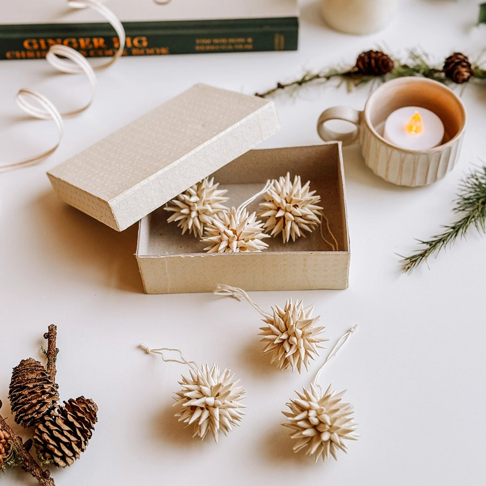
The beige ceramic vessel at pixel (390, 153) has a width of 9.3 centimetres.
The cardboard gift box at pixel (232, 164) has a width of 12.3 centimetres.
The large pine cone at pixel (32, 392) has a width of 2.6 centimetres.
The spiky straw ornament at pixel (322, 416) has a width of 3.8 centimetres.
